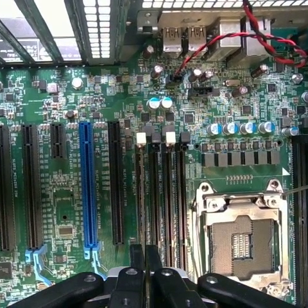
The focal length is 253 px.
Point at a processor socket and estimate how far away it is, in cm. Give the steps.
Location: (239, 240)
Edge pixels: (192, 242), (288, 237)
Apparent size = sqrt((288 - 192)^2 + (242 - 237)^2) = 96 px
Actual size: about 7.7 cm
Depth = focal length * actual size / apparent size = 253 * 7.7 / 96 = 20.3 cm
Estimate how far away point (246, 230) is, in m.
0.194
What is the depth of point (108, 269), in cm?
19.2
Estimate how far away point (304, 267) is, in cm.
19.9
